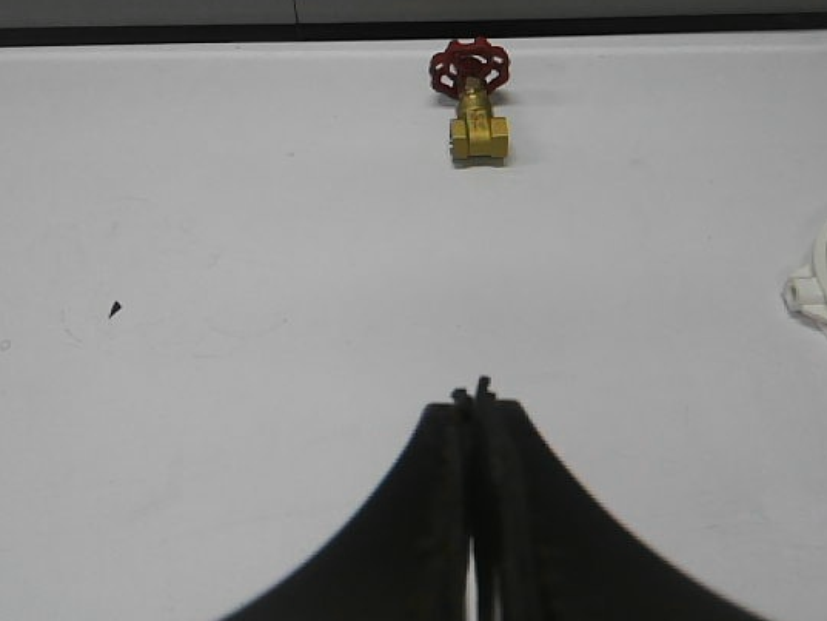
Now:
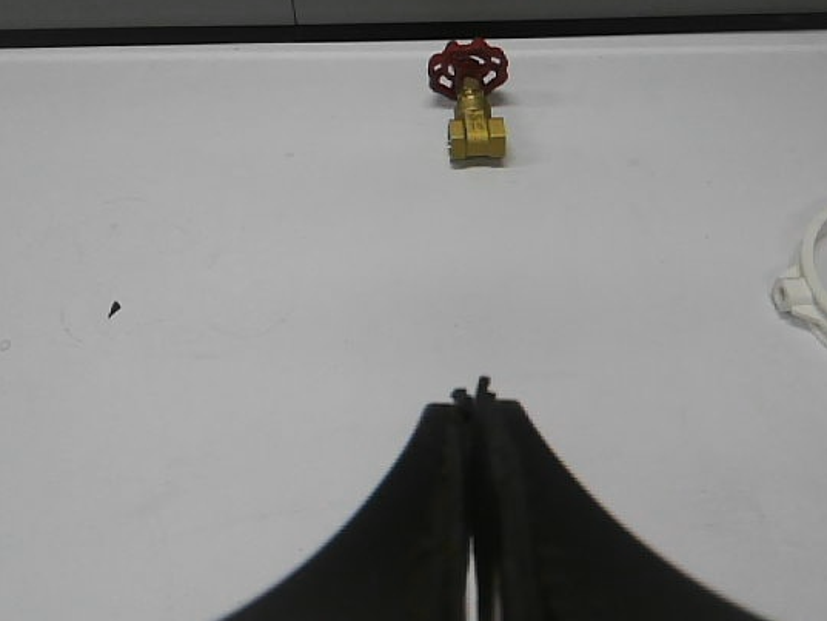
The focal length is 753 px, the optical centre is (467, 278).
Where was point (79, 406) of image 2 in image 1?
[78, 407]
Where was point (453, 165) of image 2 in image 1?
[455, 165]
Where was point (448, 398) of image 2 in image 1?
[449, 398]
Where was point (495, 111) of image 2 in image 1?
[496, 111]
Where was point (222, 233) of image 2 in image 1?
[223, 233]
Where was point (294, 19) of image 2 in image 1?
[296, 18]
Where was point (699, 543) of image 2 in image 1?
[706, 545]
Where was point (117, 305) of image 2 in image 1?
[118, 306]
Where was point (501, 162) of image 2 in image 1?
[503, 162]
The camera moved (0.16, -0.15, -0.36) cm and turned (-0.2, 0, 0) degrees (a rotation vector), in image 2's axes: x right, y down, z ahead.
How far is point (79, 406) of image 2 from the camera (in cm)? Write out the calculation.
Match in image 1: (78, 407)
Lens distortion: small
With the camera's turn undone = (78, 407) rotated by (0.2, 0, 0) degrees = (78, 404)
Disparity in y = 404 - 406 = -2 px, too small to triangulate
Depth by eye: about 35.6 cm
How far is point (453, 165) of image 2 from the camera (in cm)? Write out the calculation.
Match in image 1: (455, 165)
Lens distortion: small
With the camera's turn undone = (455, 165) rotated by (0.2, 0, 0) degrees = (455, 162)
Disparity in y = 162 - 165 = -3 px, too small to triangulate
Depth by eye: about 46.9 cm
